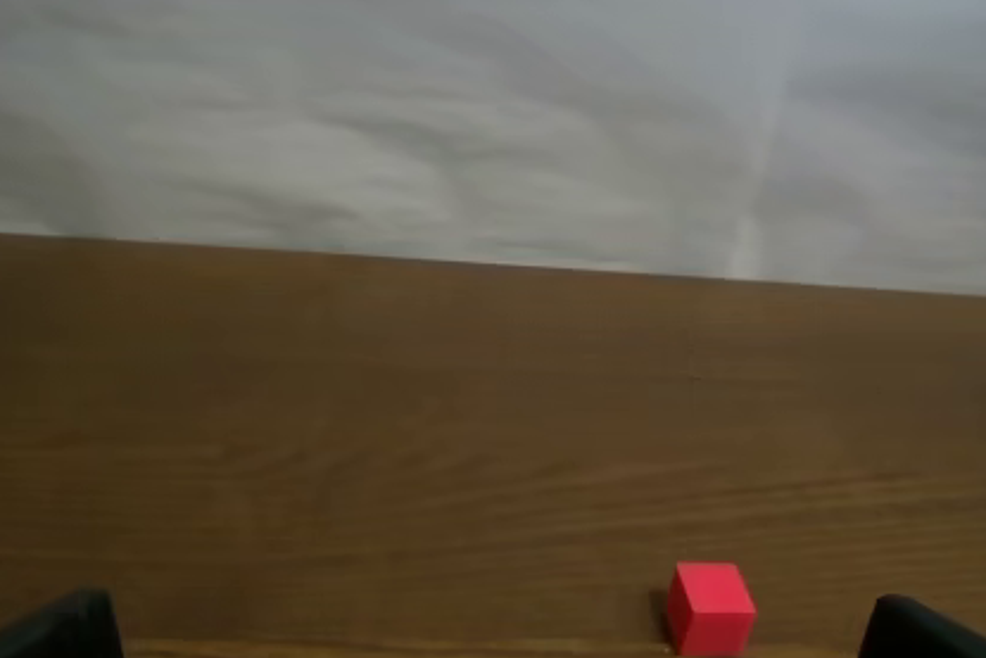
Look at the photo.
- The red cube at (711, 606) — how wide is it in reality? (in millimetres) A rough figure will do.
= 34
- What's the camera depth reading for the red cube at (711, 606)? (in millimetres) A rough figure will do.
= 305
